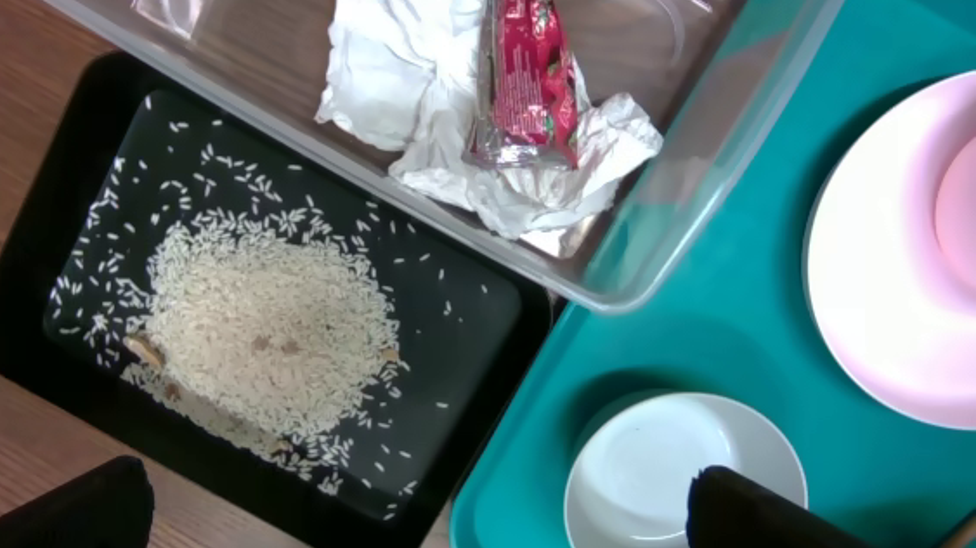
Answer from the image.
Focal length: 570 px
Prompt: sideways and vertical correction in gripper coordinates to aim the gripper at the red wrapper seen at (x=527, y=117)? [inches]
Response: right by 1.9 in; up by 1.2 in

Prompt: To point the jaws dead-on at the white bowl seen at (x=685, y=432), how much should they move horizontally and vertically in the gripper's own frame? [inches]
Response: right by 5.9 in; down by 5.6 in

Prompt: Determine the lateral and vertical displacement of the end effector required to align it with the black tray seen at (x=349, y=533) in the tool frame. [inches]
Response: left by 1.7 in; down by 8.0 in

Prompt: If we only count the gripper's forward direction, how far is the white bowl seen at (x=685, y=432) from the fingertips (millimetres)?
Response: approximately 183 mm

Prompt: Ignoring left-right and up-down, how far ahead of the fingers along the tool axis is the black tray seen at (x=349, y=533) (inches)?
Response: approximately 6.4 in

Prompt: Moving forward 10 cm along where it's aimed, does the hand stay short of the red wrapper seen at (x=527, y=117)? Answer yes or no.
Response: yes

